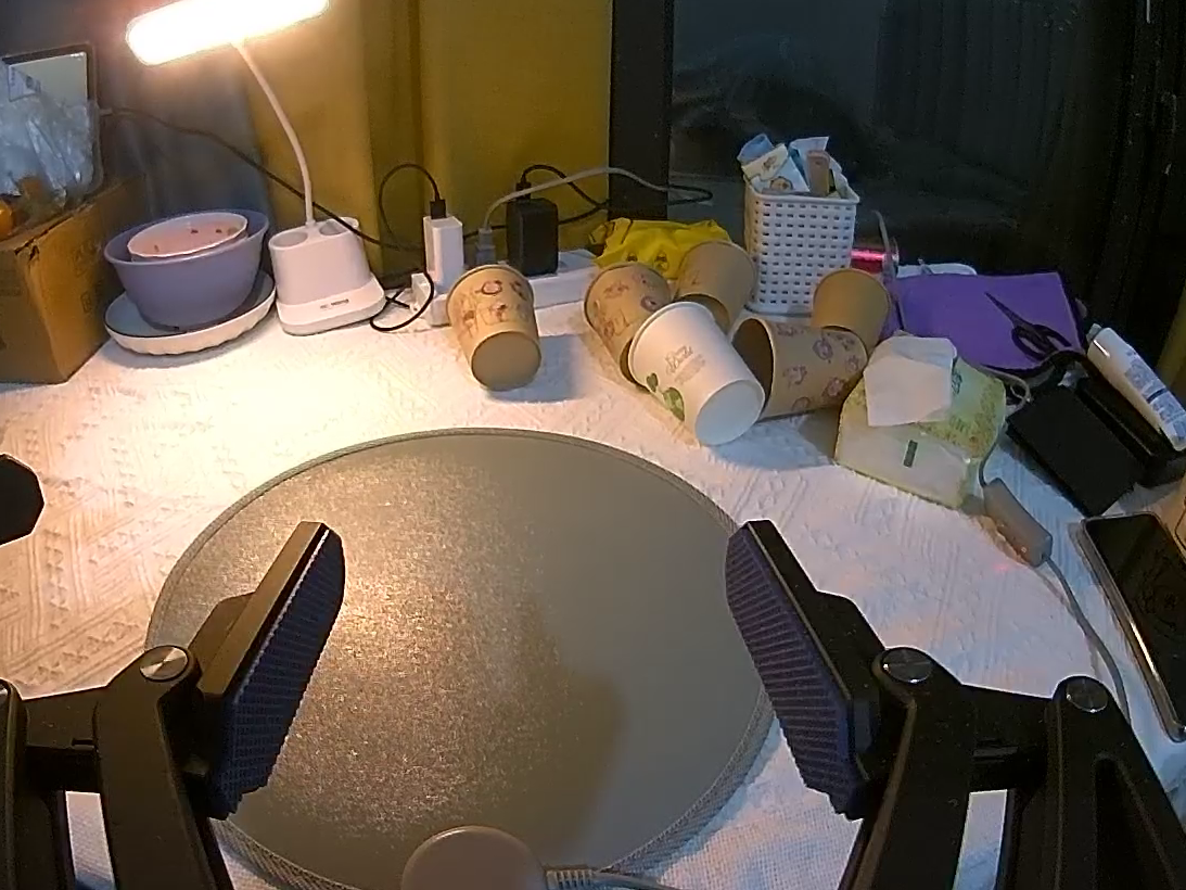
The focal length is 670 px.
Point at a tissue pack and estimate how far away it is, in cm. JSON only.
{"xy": [919, 419], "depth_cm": 34.5}
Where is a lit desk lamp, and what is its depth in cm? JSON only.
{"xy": [317, 283], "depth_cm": 61.9}
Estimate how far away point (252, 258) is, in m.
0.578
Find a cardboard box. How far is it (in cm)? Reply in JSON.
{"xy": [2, 305], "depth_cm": 44.6}
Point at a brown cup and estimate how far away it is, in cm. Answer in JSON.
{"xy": [498, 323], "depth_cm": 48.2}
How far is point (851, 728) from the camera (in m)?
0.065
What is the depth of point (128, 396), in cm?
47.9
